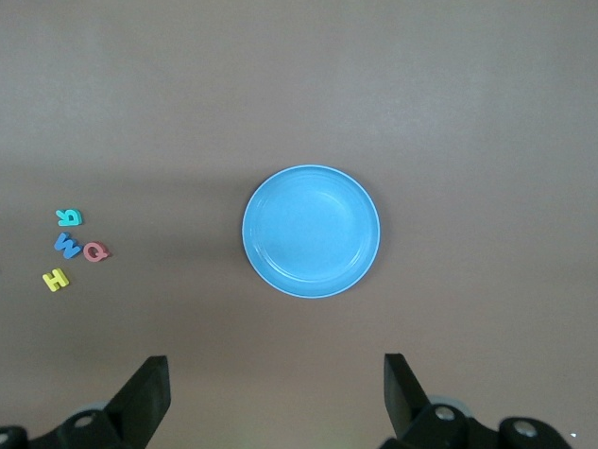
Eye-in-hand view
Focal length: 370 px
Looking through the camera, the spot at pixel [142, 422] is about 12.3 cm away.
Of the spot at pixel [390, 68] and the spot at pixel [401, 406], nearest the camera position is the spot at pixel [401, 406].
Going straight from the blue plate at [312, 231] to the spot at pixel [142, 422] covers 43.1 cm.
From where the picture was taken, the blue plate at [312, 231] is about 54.4 cm away.
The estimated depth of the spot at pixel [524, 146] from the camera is 50.0 cm.
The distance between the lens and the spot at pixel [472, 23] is 47.2 cm.
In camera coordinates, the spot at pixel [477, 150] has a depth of 50.6 cm.
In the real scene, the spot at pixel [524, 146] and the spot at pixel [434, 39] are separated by 19.3 cm, point to point.
